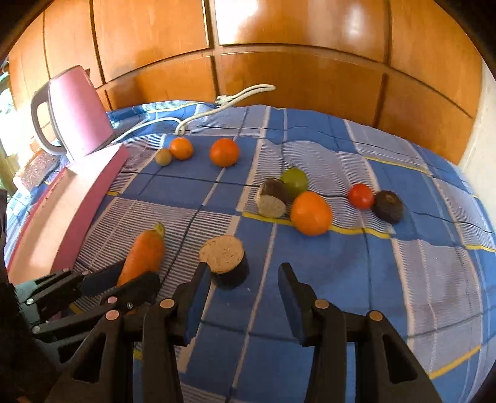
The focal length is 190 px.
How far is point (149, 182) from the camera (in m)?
0.23
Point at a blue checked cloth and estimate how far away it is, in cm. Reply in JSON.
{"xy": [226, 364], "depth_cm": 9.8}
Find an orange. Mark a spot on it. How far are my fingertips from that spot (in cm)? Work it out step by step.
Where the fingertips would meet: at (245, 268), depth ≈ 12.9 cm
Orange: at (310, 211), depth ≈ 15.5 cm
Forward = object depth - fingertip depth = 15.5 - 12.9 = 2.6 cm
Right of the fingertips ≈ 5.5 cm
Down from the fingertips ≈ -4.0 cm
Distance = sqrt(forward^2 + right^2 + down^2) = sqrt(2.6^2 + 5.5^2 + (-4.0)^2) = 7.3 cm
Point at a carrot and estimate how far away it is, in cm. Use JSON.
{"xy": [145, 256], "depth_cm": 13.6}
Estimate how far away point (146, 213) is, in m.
0.20
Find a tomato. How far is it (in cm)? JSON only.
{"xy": [360, 196], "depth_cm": 17.6}
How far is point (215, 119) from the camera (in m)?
0.34
